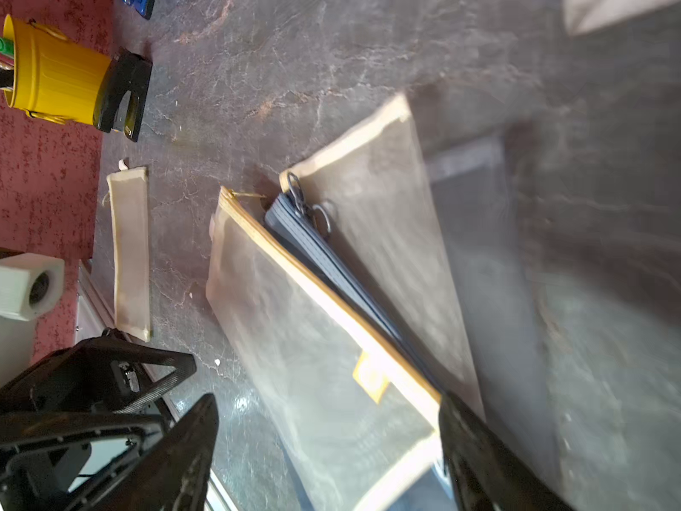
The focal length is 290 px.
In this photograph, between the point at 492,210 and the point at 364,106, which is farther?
the point at 364,106

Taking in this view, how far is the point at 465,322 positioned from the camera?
6.53 inches

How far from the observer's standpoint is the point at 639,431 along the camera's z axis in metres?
0.132

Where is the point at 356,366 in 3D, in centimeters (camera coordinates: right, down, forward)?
(0.9, 6.2, 17.6)

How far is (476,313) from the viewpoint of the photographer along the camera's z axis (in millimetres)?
162

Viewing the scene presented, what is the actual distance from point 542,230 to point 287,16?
0.757 feet

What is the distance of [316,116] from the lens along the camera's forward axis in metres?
0.213

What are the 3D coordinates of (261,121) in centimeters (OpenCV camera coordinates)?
(-7.1, -11.0, 24.5)

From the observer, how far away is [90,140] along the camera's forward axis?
49.1 cm

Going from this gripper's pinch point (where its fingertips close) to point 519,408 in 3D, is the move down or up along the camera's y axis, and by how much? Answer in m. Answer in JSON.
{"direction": "down", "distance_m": 0.024}

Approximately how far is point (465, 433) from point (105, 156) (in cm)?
60.0

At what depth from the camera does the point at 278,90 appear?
233 mm

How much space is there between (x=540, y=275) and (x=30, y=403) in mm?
290

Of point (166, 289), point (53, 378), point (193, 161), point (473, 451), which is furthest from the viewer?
point (166, 289)

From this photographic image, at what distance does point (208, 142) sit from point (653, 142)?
320 mm

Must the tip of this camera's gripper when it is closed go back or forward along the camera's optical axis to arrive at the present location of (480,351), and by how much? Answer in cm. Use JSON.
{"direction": "forward", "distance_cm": 6.7}

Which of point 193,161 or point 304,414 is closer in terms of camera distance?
point 304,414

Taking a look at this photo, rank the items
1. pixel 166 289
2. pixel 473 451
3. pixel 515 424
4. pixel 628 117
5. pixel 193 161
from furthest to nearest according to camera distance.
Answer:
pixel 166 289
pixel 193 161
pixel 515 424
pixel 628 117
pixel 473 451

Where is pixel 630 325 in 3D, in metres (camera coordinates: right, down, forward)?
(0.124, 0.028, 0.131)

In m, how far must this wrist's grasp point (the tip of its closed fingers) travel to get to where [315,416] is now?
0.114

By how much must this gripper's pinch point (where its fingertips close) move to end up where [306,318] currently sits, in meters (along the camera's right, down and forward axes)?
(-0.018, -0.009, 0.101)

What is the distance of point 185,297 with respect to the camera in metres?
0.331

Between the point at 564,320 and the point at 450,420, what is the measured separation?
91 mm

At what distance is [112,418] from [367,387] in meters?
0.143

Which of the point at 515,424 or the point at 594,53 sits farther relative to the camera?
the point at 515,424

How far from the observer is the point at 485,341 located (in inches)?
6.34

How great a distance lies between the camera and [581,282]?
0.139 m
